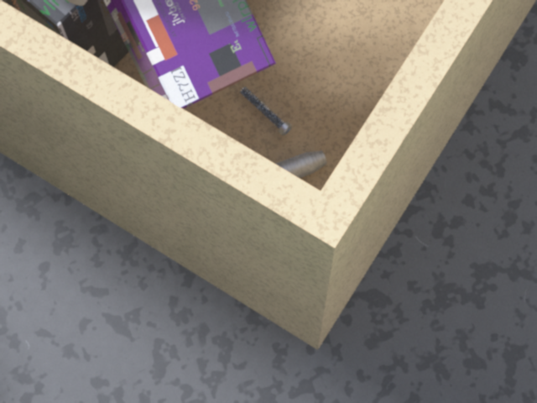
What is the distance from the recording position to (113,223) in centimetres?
52.2

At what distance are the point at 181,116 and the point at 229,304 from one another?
17.1cm

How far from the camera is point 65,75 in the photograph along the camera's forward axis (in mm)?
359

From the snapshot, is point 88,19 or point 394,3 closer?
point 88,19

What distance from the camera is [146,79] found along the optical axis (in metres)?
0.457

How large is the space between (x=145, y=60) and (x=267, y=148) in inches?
4.08

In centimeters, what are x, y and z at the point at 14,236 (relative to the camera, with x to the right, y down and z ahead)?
(-11.0, 1.5, 52.1)

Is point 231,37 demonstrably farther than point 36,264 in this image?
No

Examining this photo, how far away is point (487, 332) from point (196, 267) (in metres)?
0.125

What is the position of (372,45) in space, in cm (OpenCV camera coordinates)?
(4.7, -7.0, 54.2)

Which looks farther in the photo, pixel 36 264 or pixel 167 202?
pixel 36 264

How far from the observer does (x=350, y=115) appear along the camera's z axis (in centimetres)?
53.2

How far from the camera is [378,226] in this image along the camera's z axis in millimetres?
442

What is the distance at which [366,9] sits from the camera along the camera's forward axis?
547 millimetres

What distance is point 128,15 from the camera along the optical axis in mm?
429

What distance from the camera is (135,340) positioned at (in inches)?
19.98

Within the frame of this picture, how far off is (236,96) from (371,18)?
2.83 inches
